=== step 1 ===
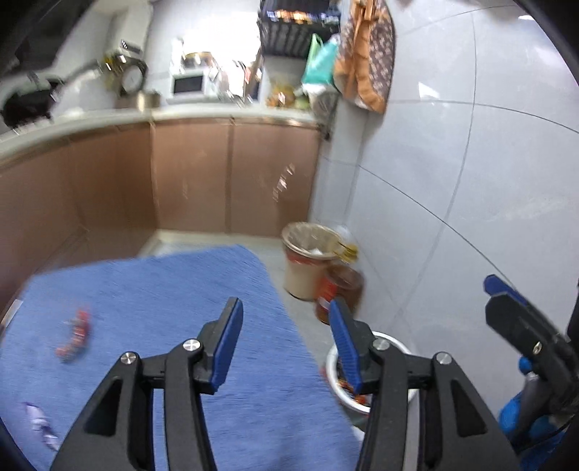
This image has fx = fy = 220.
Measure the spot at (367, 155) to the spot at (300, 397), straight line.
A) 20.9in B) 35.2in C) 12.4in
B)
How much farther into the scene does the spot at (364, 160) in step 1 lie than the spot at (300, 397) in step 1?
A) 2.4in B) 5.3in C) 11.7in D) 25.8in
D)
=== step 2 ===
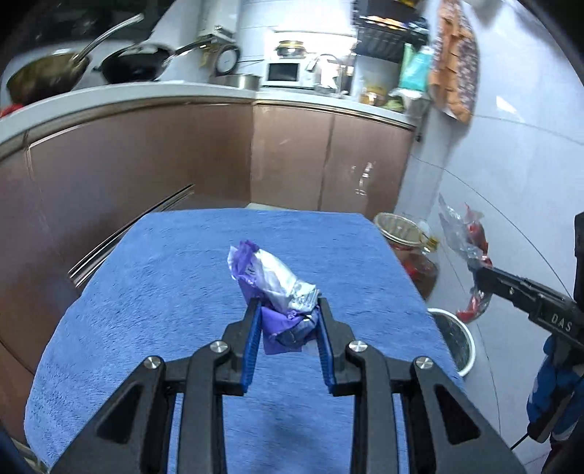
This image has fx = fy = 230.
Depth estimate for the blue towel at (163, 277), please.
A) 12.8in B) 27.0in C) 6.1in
A)
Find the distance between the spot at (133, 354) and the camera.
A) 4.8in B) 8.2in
B)
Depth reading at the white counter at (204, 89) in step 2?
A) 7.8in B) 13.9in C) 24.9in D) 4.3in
C)
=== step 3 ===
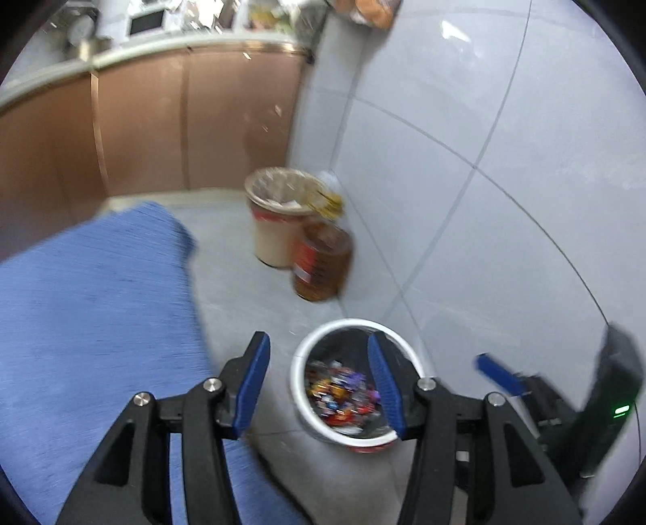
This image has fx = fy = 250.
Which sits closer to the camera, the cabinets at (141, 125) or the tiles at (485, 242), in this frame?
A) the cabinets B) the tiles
B)
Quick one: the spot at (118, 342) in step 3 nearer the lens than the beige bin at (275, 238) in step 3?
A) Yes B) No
A)
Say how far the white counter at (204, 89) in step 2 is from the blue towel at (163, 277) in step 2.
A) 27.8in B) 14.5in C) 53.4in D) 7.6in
A)
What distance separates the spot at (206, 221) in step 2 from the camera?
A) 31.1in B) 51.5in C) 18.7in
C)
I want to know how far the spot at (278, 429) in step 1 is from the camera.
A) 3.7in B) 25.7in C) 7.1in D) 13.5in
C)
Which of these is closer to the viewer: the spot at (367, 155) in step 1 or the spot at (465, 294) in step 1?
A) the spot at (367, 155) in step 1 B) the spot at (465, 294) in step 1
B)
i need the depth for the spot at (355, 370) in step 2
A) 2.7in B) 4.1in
A)
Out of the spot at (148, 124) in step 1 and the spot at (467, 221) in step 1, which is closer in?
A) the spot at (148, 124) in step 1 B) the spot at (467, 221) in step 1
B)
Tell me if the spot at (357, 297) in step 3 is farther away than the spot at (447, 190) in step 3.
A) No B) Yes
B)
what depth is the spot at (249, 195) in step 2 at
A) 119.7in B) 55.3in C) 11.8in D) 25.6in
B)
